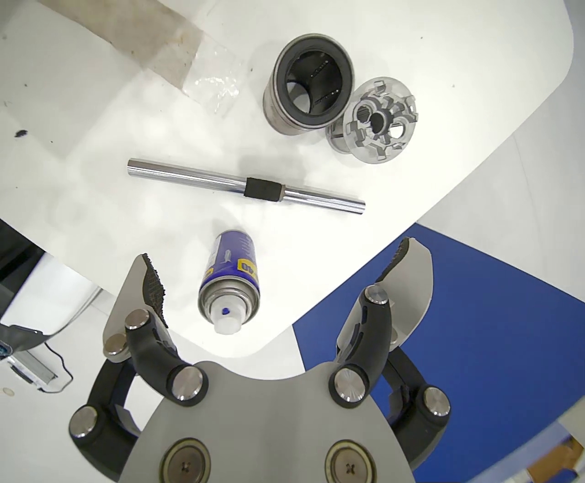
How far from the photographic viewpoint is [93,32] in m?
0.150

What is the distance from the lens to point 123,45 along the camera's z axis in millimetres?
157

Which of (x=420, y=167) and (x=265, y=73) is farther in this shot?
(x=420, y=167)

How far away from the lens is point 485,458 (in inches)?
11.62

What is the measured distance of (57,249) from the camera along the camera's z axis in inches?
8.26

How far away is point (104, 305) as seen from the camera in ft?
2.998

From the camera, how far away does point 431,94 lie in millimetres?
205

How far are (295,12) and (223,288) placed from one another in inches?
8.78

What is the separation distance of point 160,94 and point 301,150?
12.8 cm

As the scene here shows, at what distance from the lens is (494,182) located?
1104 mm

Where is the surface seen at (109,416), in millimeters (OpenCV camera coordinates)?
(-50, 52, 61)

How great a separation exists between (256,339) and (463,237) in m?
1.420

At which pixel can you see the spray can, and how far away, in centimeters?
(231,284), 14.4 centimeters

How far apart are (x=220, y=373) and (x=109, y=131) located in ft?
0.711

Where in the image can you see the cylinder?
(308, 91)

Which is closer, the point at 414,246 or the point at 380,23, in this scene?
the point at 414,246

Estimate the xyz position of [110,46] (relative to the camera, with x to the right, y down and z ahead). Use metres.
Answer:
(-0.132, -0.149, 0.156)

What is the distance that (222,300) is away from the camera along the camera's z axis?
138mm

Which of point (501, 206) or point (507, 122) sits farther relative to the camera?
point (501, 206)

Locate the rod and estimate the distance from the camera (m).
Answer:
(247, 185), 0.200 m
